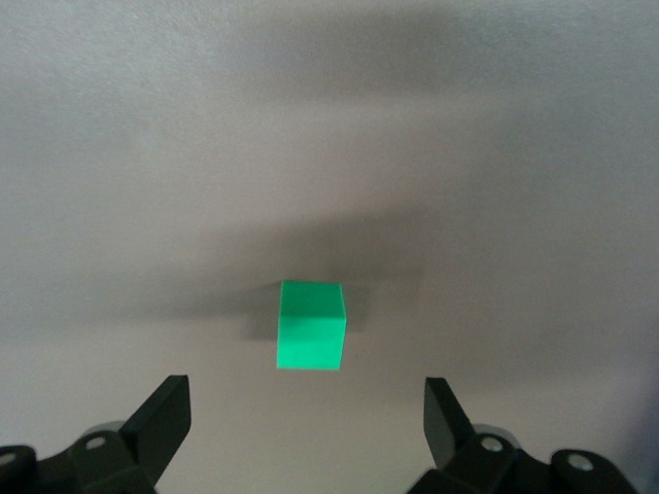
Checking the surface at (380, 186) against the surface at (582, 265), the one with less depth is the surface at (380, 186).
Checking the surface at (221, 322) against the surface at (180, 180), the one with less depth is the surface at (180, 180).
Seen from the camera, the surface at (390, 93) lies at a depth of 6.4 inches.
